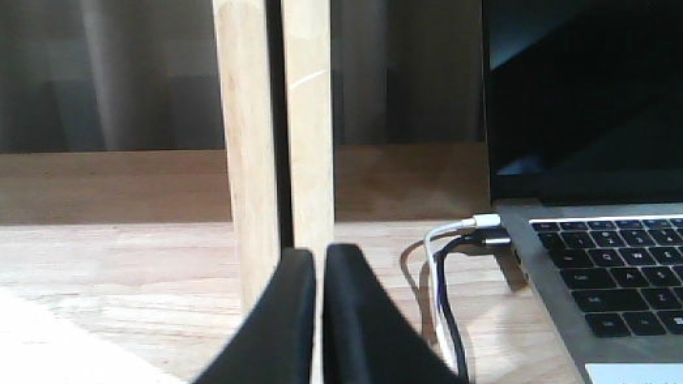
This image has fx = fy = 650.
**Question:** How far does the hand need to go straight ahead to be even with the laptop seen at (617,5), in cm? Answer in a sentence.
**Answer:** The fingertips would come level with the laptop seen at (617,5) after a forward move of 36.4 centimetres.

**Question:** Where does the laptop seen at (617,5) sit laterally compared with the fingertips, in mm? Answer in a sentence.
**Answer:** I need to move sideways to line up with the laptop seen at (617,5), and the move is 221 millimetres to the right.

